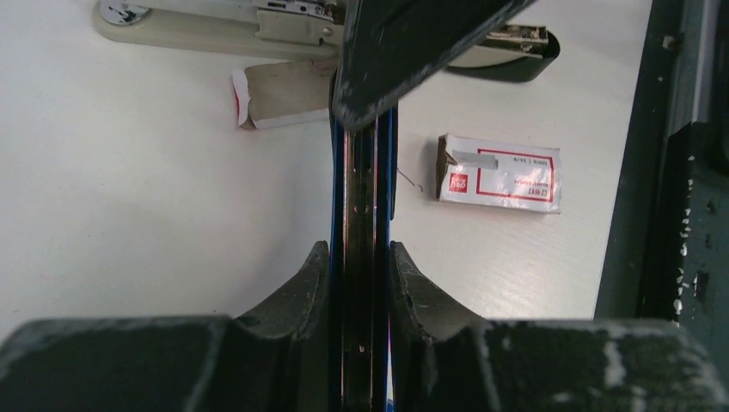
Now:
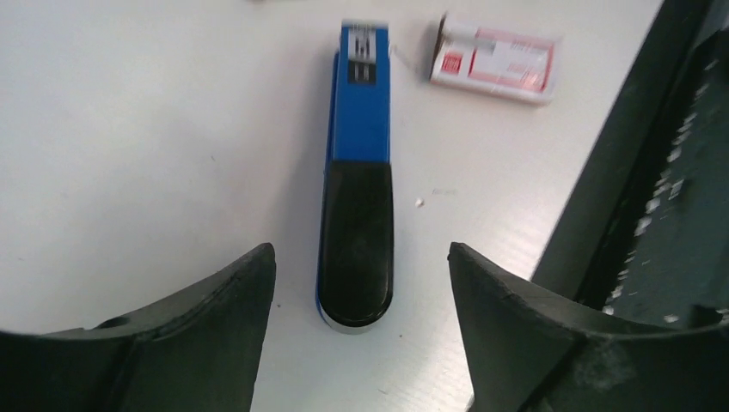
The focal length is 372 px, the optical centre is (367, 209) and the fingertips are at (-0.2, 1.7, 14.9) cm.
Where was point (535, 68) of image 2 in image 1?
[539, 181]
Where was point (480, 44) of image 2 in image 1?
[483, 162]
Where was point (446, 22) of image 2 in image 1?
[447, 144]
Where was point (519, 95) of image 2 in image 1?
[528, 207]
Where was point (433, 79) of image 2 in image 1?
[442, 198]
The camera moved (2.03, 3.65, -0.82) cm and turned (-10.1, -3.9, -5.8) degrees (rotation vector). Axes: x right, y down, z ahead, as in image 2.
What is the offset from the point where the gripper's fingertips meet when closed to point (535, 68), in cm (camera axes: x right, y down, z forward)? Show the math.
Match in image 1: (539, 181)
Lens distortion: small
With the camera's turn undone = (539, 181) rotated by (10.1, 3.9, 5.8) degrees = (581, 132)
Parallax in y = 132 - 68 = 64 px
Pixels from centre = 132 - 209 = -77 px
Depth = (focal length · move down - pixels from centre · move ahead) / parallax = (372 · 3.65 - (-77) · (-0.82)) / 64 = (1357.8 - 63.14) / 64 = 1294.66 / 64 = 20.2 cm
Right of the camera = (x - centre x) · depth / focal length = (535 - 367) · 20.2 / 372 = 9.1 cm
Down from the camera = (y - centre y) · depth / focal length = (68 - 209) · 20.2 / 372 = -7.7 cm
From the fingertips = (right, down, depth) - fingertips = (9.1, -7.7, 20.2) - (-0.2, 1.7, 14.9) = (9.3, -9.4, 5.3) cm
Between the fingers? no
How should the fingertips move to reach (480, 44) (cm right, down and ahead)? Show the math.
Match in image 1: (483, 162)
Lens distortion: small
With the camera's turn undone = (483, 162) rotated by (10.1, 3.9, 5.8) degrees = (524, 105)
Parallax in y = 105 - 44 = 61 px
Pixels from centre = 105 - 209 = -104 px
Depth = (focal length · move down - pixels from centre · move ahead) / parallax = (372 · 3.65 - (-104) · (-0.82)) / 61 = (1357.8 - 85.28) / 61 = 1272.52 / 61 = 20.9 cm
Right of the camera = (x - centre x) · depth / focal length = (480 - 367) · 20.9 / 372 = 6.3 cm
Down from the camera = (y - centre y) · depth / focal length = (44 - 209) · 20.9 / 372 = -9.3 cm
From the fingertips = (right, down, depth) - fingertips = (6.3, -9.3, 20.9) - (-0.2, 1.7, 14.9) = (6.5, -11.0, 6.0) cm
Between the fingers? no
